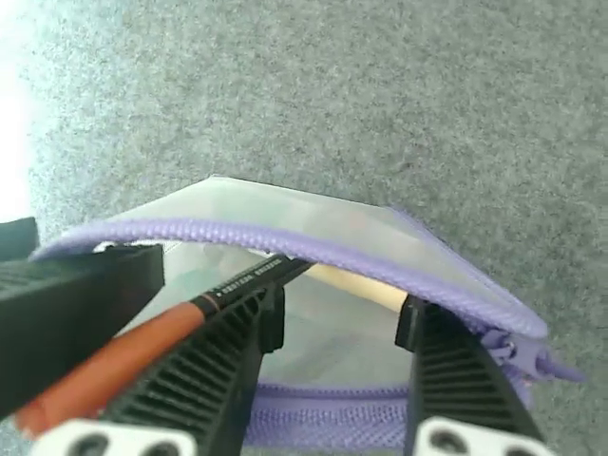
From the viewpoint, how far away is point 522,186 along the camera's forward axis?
0.297 meters

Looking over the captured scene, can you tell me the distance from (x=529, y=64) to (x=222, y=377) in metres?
0.325

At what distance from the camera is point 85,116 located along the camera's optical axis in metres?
0.326

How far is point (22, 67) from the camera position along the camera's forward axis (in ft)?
1.108

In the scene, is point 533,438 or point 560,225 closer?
point 533,438

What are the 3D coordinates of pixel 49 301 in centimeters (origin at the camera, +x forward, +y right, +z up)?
(8.4, -5.1, -1.4)

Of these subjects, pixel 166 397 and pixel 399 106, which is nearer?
pixel 166 397

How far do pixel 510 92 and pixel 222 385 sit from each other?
30.5 centimetres

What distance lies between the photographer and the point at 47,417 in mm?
80

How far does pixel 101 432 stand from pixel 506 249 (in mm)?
273

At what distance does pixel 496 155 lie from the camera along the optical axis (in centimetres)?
30.3

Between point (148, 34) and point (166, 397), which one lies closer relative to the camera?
point (166, 397)

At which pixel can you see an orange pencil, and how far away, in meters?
(134,356), 0.098 meters

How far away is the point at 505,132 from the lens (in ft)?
1.004

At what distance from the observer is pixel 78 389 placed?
0.281 ft

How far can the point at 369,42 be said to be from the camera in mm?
327

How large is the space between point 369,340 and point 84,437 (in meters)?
0.225

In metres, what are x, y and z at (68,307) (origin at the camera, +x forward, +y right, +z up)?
(0.088, -0.050, -0.016)
